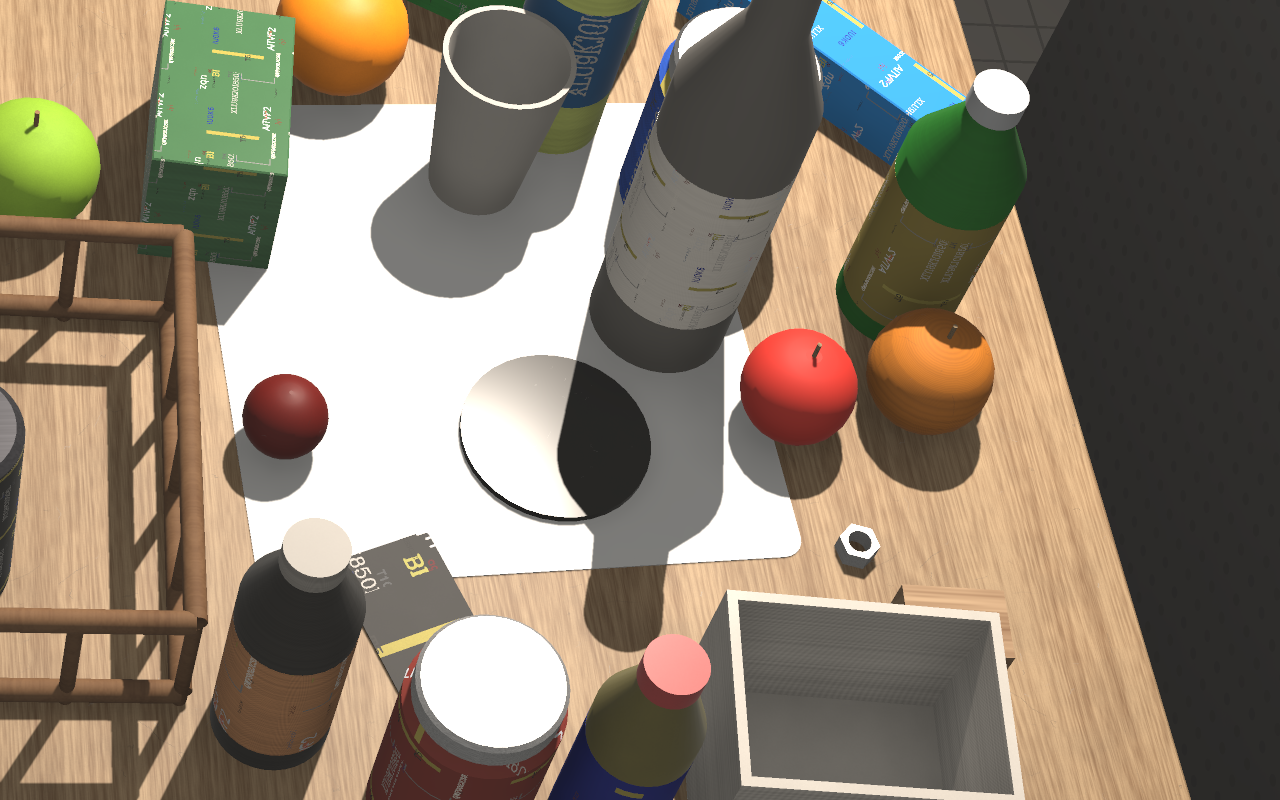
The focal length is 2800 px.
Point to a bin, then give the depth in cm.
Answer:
[854, 703], 140.4 cm

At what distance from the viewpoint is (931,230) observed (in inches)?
57.72

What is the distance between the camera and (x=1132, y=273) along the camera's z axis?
1977mm

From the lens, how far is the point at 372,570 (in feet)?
4.534

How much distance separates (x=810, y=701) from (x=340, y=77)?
424 millimetres

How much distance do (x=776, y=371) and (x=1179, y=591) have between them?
0.566 metres

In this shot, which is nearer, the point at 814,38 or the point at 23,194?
the point at 23,194

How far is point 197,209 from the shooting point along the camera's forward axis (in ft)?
4.689

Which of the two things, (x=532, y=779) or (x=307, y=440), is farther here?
(x=307, y=440)

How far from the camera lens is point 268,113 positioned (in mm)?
1430

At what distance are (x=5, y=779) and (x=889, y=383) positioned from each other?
0.501 metres

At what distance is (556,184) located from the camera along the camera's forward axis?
155.4cm

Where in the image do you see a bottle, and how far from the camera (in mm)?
(288, 649), 1222 mm

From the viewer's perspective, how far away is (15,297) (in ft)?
4.625

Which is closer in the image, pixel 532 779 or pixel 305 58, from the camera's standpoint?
pixel 532 779

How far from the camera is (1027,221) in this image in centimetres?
214.6

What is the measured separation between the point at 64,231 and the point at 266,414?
0.132m

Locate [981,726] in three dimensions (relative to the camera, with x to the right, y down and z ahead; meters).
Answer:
(0.164, 0.157, 1.343)

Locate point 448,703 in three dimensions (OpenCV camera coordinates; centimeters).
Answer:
(-8.3, 13.1, 120.9)
